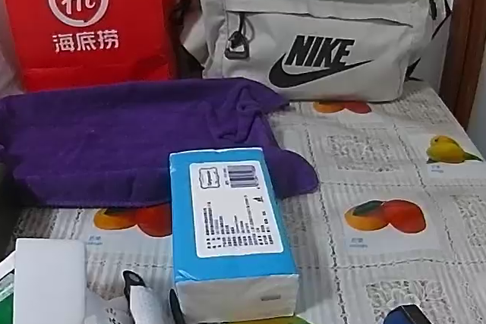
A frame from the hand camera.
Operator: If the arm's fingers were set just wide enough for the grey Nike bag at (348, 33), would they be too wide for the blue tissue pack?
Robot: yes
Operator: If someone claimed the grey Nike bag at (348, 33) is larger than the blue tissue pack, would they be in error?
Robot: no
